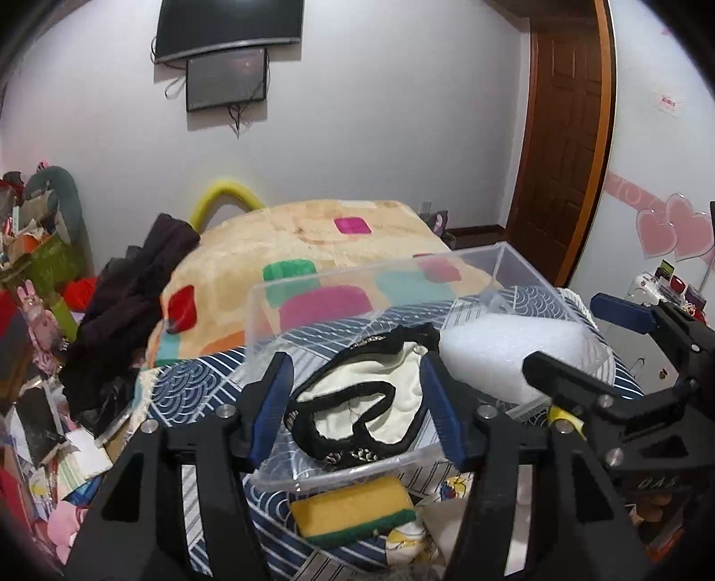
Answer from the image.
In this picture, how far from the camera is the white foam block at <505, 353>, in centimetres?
14.8

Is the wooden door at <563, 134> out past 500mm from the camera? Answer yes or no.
yes

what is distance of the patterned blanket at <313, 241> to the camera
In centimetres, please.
62.0

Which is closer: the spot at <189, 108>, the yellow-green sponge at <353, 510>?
yellow-green sponge at <353, 510>

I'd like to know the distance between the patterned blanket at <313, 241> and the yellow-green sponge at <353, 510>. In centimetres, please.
56.4

